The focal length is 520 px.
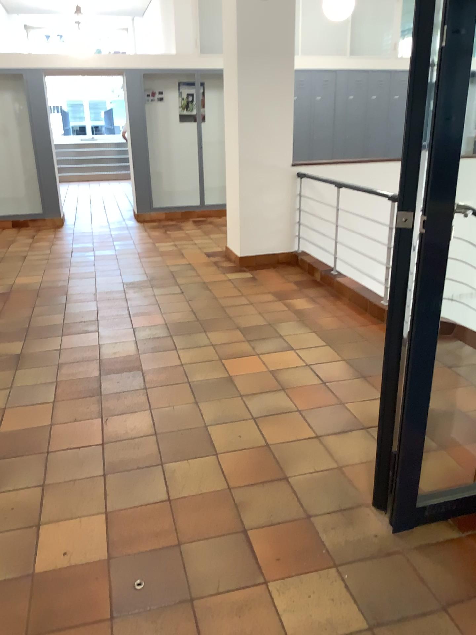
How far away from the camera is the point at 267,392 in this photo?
3.01 m

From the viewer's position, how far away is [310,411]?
279cm

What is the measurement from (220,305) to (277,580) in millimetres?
2836

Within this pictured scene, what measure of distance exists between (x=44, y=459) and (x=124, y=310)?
6.70 ft

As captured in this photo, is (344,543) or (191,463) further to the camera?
(191,463)

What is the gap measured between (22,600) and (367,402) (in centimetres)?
189

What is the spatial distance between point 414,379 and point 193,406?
4.58ft

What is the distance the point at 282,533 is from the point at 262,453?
51 centimetres

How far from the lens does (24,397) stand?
3002 millimetres

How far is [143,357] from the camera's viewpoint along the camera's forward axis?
3488mm

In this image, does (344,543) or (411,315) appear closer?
(411,315)

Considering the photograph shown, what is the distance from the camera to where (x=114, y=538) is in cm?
196

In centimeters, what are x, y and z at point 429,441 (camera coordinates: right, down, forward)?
(92, 63, 253)

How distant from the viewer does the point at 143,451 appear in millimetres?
2480

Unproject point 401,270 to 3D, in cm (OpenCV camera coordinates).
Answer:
(55, -13, 175)

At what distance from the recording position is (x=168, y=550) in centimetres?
190

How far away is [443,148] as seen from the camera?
1.51 m

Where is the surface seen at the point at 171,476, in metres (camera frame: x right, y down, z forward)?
(-0.29, 0.73, 2.30)

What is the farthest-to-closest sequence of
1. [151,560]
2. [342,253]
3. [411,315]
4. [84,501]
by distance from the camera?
[342,253] → [84,501] → [151,560] → [411,315]

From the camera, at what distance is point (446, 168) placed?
5.00ft

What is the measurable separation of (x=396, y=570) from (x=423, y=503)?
32 cm

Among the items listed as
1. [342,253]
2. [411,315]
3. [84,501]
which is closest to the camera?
[411,315]
